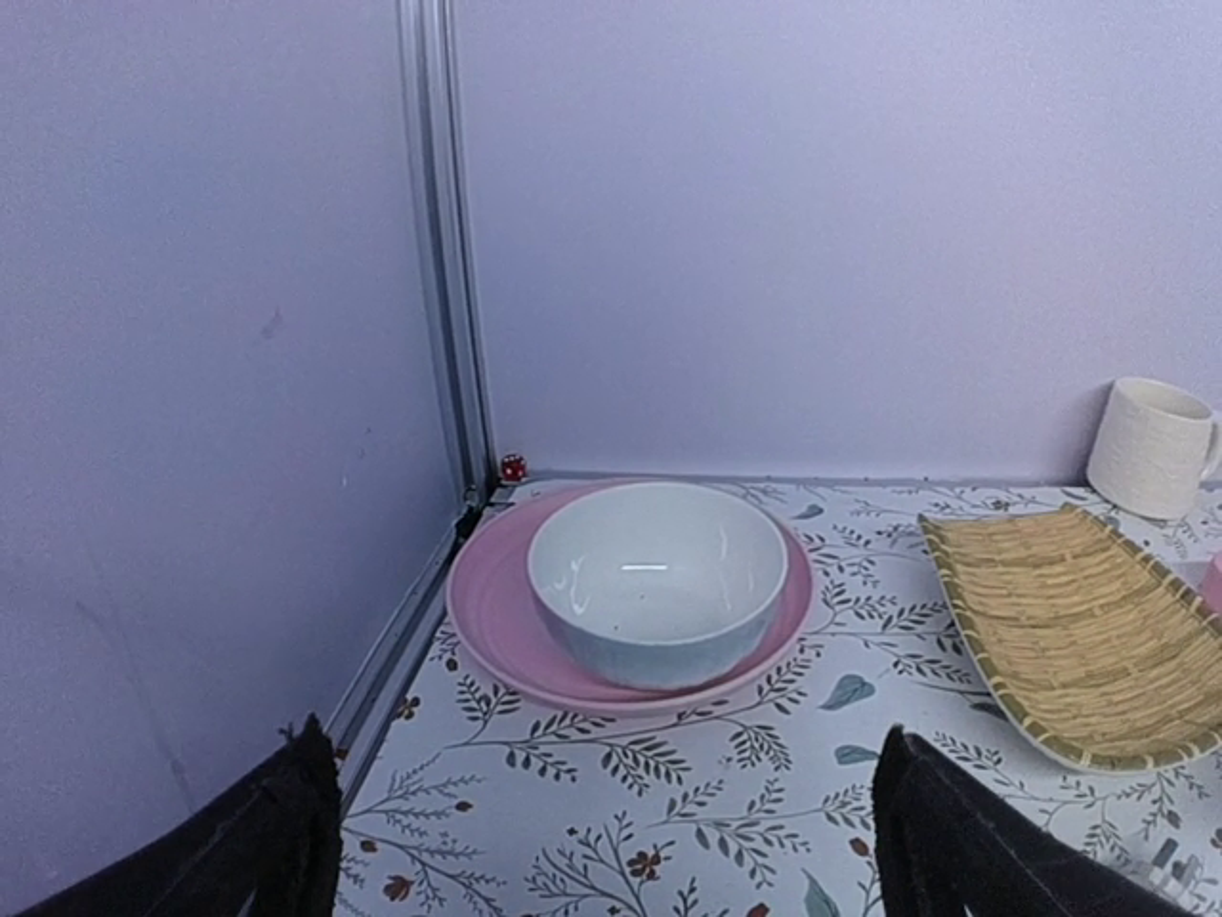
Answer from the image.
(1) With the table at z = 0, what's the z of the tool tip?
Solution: around 15.1 centimeters
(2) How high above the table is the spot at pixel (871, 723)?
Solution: around 0.0 centimeters
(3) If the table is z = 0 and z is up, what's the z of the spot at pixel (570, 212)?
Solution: around 19.5 centimeters
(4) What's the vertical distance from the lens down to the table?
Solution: around 23.9 centimeters
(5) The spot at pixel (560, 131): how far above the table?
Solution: around 25.5 centimeters
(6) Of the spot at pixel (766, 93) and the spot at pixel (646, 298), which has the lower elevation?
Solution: the spot at pixel (646, 298)
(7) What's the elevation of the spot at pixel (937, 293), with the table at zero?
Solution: around 13.9 centimeters
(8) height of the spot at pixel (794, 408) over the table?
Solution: around 4.5 centimeters
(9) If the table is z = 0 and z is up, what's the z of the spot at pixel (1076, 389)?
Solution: around 7.0 centimeters
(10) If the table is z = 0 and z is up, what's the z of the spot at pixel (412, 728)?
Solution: around 0.0 centimeters
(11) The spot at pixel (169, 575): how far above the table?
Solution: around 10.3 centimeters
